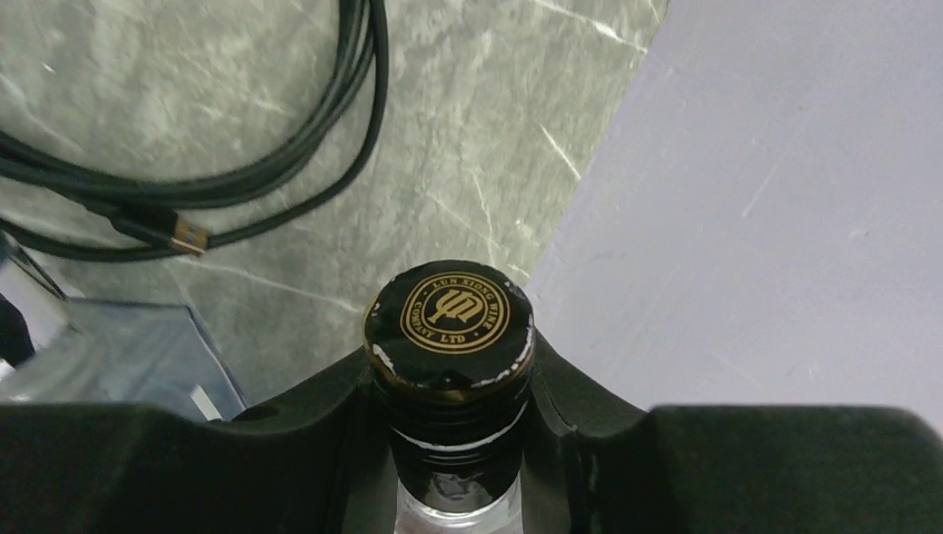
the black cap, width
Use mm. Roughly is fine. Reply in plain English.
Maybe 30 millimeters.
